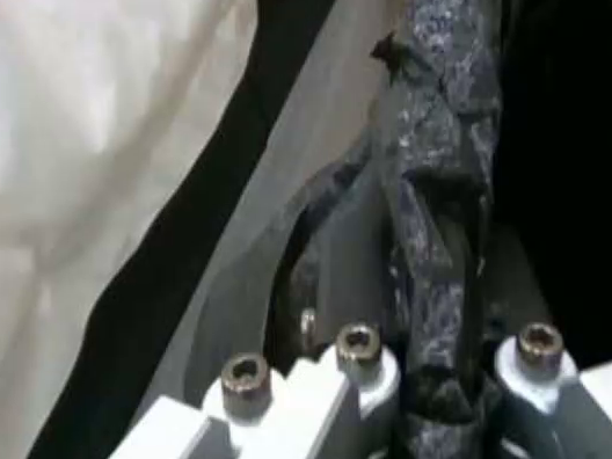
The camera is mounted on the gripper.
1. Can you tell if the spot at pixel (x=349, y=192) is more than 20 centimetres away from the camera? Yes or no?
no
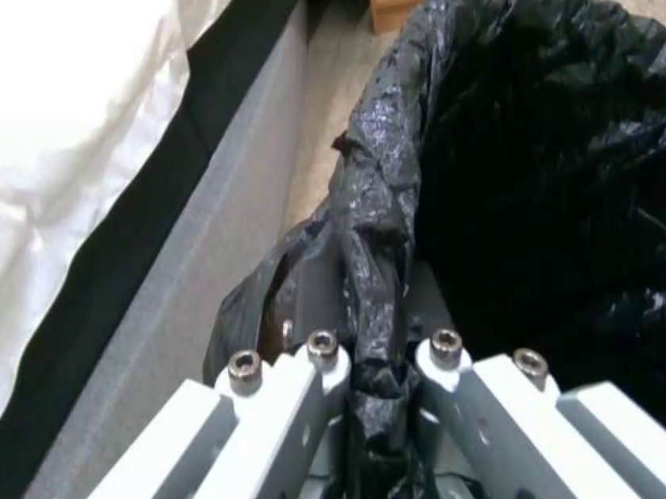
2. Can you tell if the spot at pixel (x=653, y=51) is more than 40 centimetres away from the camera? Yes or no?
no
